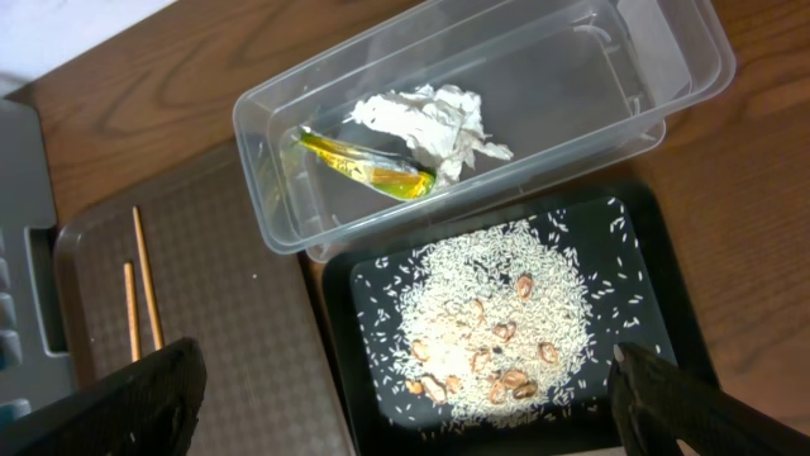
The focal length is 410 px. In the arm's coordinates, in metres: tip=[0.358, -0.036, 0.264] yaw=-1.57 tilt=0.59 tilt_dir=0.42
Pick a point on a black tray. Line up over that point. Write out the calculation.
Black tray: at (584, 432)
Spot straight below the gripper: (484, 298)
Error right in the image ≈ 0.077 m
Error up in the image ≈ -0.105 m
Image right, in the arm's axes = (cos(yaw), sin(yaw)) = (cos(-1.57), sin(-1.57)) = (0.001, -1.000)
Image up, in the arm's axes = (-sin(yaw), cos(yaw)) = (1.000, 0.001)
Move = error right × image right + error up × image up = 0.077 × (0.001, -1.000) + (-0.105) × (1.000, 0.001) = (-0.105, -0.077) m
Goal = tip + move = (0.358, -0.036) + (-0.105, -0.077) = (0.253, -0.113) m
Distance to move = √((-0.105)² + (-0.077)²) = 0.130 m
Already lined up (within 0.02 m)? 0.130 ≥ 0.02, so no
